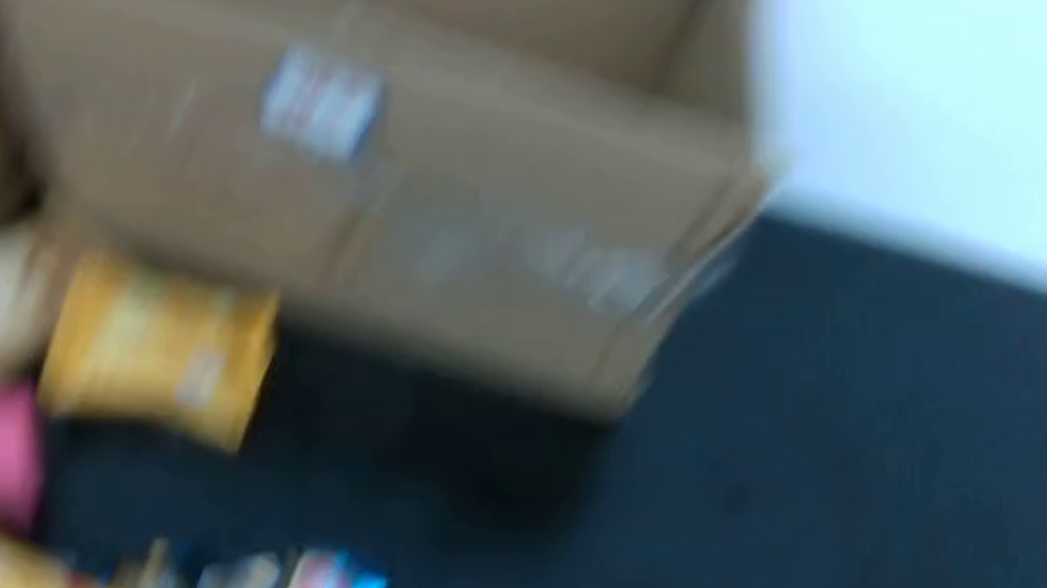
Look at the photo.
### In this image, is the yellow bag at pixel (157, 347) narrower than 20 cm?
Yes

